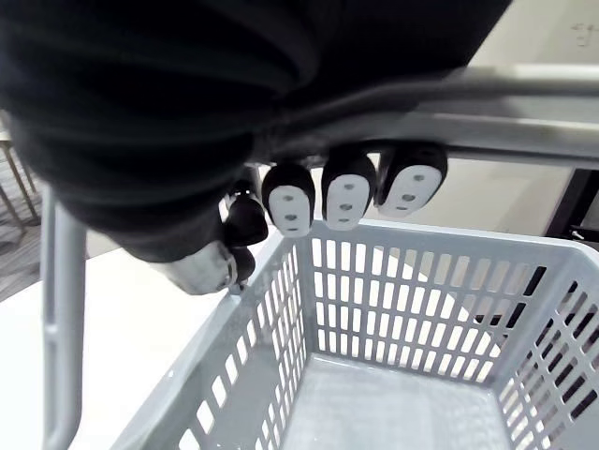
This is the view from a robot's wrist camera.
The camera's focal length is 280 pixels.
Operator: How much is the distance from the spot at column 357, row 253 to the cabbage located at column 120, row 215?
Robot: No cabbage in view, so I can't say.
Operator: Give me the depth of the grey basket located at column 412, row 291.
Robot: 10.1 inches
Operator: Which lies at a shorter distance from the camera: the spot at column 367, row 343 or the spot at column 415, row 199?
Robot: the spot at column 415, row 199
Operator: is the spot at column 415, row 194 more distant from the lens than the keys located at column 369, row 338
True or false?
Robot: The camera can't see the keys from here.
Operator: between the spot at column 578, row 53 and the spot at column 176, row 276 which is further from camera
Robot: the spot at column 578, row 53
